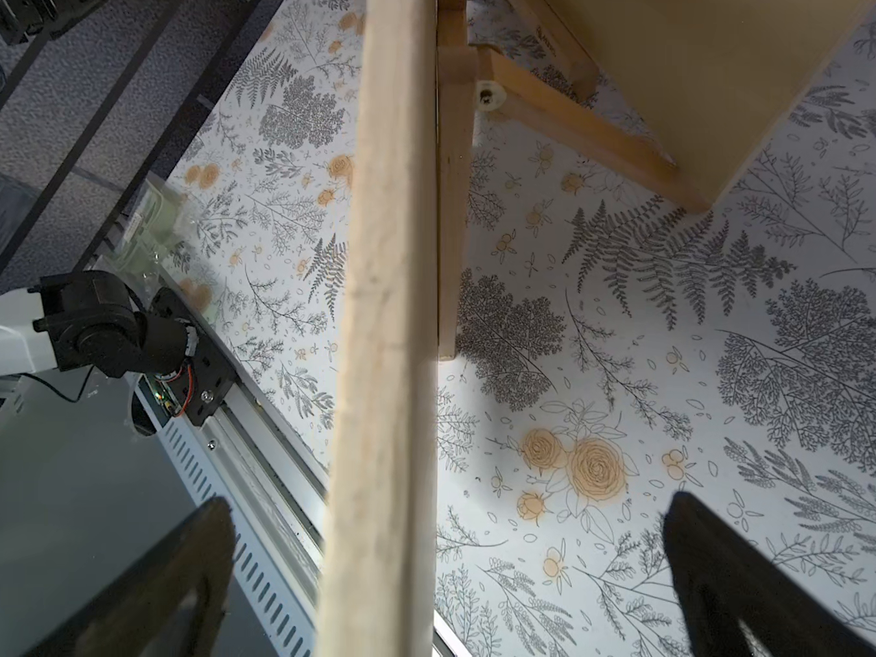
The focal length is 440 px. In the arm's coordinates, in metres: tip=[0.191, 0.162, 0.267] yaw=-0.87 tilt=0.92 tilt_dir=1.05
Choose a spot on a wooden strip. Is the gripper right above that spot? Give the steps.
Wooden strip: pixel (535, 104)
Where the gripper would land: (446, 519)
Gap right in the image ≈ 0.012 m
Gap up in the image ≈ 0.169 m
Image right, in the arm's axes = (cos(yaw), sin(yaw)) = (cos(-0.87), sin(-0.87)) = (0.645, -0.764)
Image up, in the arm's axes = (-sin(yaw), cos(yaw)) = (0.764, 0.645)
Move = gap right * image right + gap up * image up = 0.012 * (0.645, -0.764) + 0.169 * (0.764, 0.645) = (0.137, 0.100) m
Target = tip + move = (0.191, 0.162) + (0.137, 0.100) = (0.328, 0.262) m
Distance to move = sqrt(0.137^2 + 0.100^2) = 0.170 m
Lined up (within 0.02 m)? 0.170 >= 0.02, so no
